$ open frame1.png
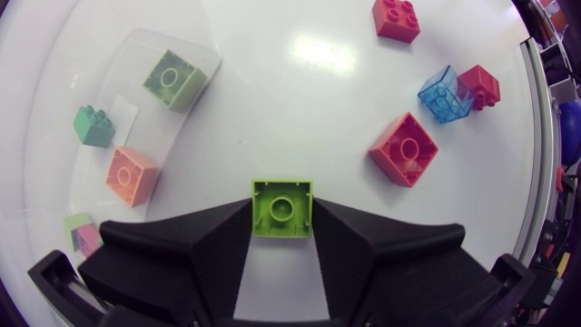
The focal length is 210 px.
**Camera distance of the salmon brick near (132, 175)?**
0.110 metres

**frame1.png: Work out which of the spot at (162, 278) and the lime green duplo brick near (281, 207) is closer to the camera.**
The spot at (162, 278)

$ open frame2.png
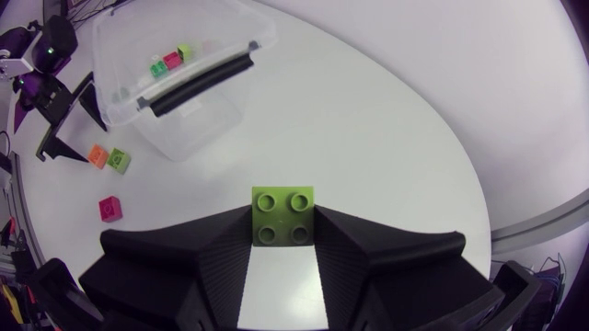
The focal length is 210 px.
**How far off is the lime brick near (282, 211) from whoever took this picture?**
0.097 metres

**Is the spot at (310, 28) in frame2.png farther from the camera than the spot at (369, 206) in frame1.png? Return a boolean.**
True

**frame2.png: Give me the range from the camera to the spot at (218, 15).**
0.234 metres

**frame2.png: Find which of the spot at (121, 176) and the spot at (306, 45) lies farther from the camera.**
The spot at (306, 45)

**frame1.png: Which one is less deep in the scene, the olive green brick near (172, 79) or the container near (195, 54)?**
The olive green brick

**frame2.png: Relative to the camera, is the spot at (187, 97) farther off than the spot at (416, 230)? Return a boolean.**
False

